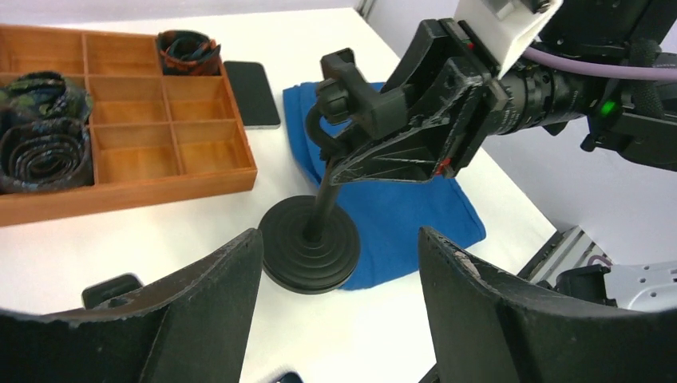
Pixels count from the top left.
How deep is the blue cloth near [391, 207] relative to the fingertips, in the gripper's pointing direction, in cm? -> ~22.0 cm.
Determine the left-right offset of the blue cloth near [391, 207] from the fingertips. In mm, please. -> 72 mm to the right.
